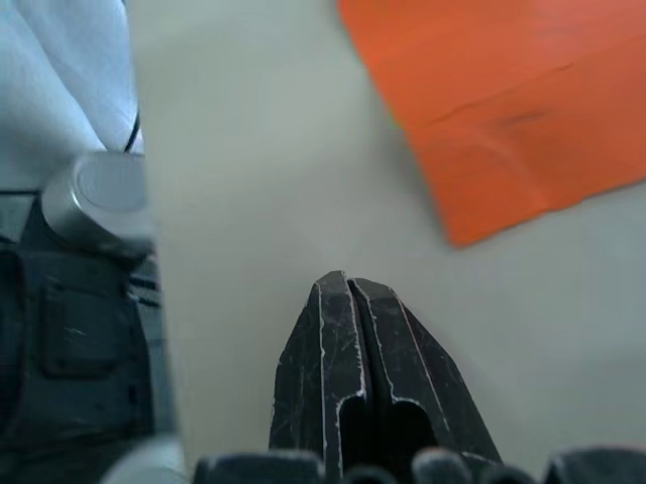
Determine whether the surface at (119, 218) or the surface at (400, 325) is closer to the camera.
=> The surface at (400, 325).
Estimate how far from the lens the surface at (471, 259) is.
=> 3.8 inches.
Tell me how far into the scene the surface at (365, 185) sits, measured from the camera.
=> 4.6 inches.
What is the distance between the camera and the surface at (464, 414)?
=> 2.3 inches.
